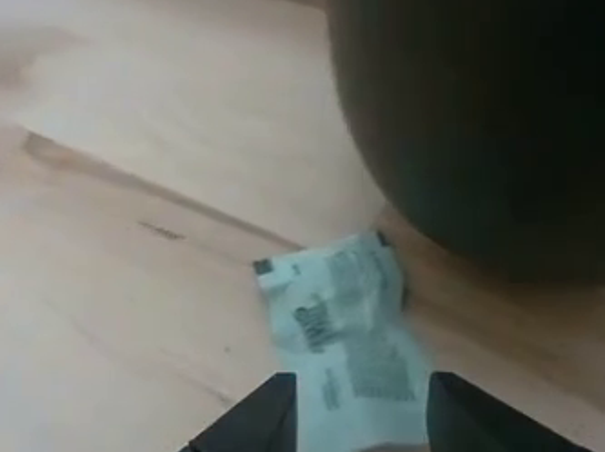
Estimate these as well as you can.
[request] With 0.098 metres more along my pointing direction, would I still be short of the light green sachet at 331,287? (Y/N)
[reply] N
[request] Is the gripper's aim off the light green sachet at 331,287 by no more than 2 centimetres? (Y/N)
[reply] Y
